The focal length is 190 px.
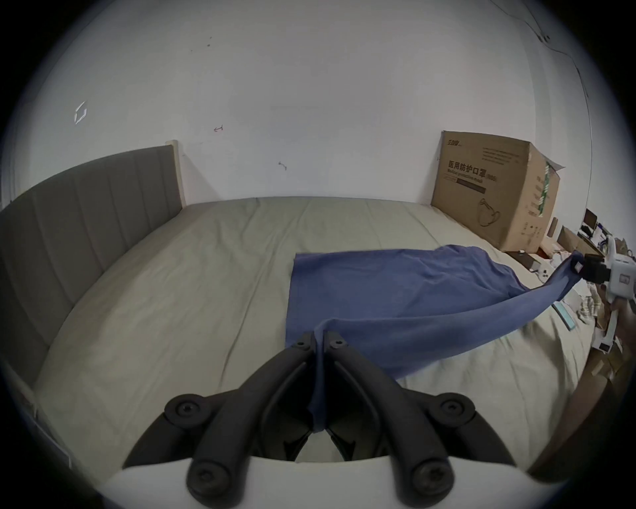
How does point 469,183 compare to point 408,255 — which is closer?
point 408,255

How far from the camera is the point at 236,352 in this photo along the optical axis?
0.728 ft

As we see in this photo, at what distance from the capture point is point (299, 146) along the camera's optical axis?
2.713 feet

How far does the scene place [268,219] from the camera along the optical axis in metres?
0.64

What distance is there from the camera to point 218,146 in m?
0.77

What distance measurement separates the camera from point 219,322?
26.2cm

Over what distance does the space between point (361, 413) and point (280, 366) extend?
0.130 feet

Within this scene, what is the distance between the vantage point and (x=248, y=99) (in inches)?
26.18

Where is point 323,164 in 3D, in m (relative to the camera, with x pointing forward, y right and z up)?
(0.886, 0.028, 0.463)

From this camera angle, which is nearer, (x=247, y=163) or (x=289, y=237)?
(x=289, y=237)

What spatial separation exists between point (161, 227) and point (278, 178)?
605 millimetres

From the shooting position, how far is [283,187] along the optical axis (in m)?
0.93

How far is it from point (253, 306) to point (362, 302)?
182 mm

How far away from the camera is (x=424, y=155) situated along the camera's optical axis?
890mm

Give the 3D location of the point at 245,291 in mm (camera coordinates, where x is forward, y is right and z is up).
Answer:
(328, -135, -66)

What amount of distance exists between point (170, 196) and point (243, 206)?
40.7 centimetres

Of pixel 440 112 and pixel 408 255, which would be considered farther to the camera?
pixel 440 112

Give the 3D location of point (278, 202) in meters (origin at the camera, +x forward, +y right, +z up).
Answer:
(0.822, -0.181, 0.238)

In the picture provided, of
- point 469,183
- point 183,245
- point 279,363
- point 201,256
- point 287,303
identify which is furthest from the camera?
point 469,183

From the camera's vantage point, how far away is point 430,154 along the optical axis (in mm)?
886

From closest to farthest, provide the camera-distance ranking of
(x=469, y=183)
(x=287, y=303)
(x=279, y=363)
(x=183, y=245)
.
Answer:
1. (x=279, y=363)
2. (x=287, y=303)
3. (x=183, y=245)
4. (x=469, y=183)

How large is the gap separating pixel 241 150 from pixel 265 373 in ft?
3.27

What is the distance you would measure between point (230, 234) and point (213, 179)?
1.791 feet
